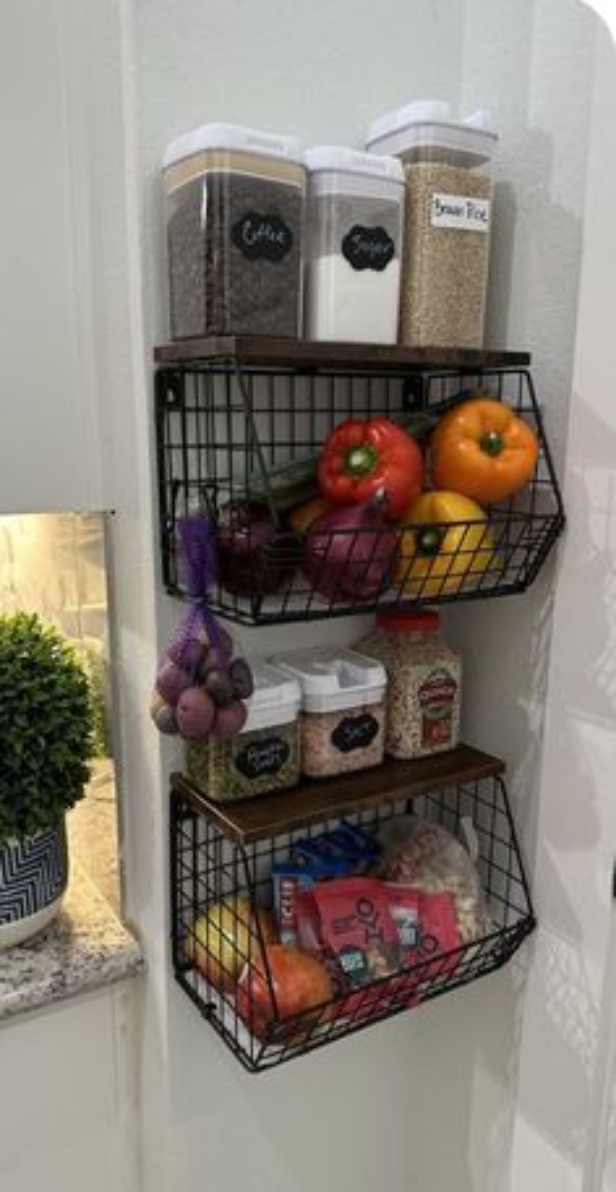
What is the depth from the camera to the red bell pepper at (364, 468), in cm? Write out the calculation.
Opposite edges: (317, 469), (423, 469)
True size across the view: about 11.3 cm
Apparent size = 423 - 317 = 106 px
Focal length: about 880 px
Distance = focal length * true size / apparent size = 880 * 11.3 / 106 = 93.8 cm
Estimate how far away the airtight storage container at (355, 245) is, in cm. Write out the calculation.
Opposite edges: (354, 149), (354, 342)
True size across the view: about 20.0 cm
Apparent size = 342 - 149 = 193 px
Distance = focal length * true size / apparent size = 880 * 20.0 / 193 = 91.2 cm
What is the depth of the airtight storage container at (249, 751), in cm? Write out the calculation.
Opposite edges: (253, 664), (253, 797)
True size across the view: about 15.6 cm
Apparent size = 797 - 664 = 133 px
Distance = focal length * true size / apparent size = 880 * 15.6 / 133 = 103.2 cm
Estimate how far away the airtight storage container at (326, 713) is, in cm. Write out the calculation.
Opposite edges: (324, 647), (324, 778)
True size across the view: about 16.1 cm
Apparent size = 778 - 647 = 131 px
Distance = focal length * true size / apparent size = 880 * 16.1 / 131 = 108.2 cm
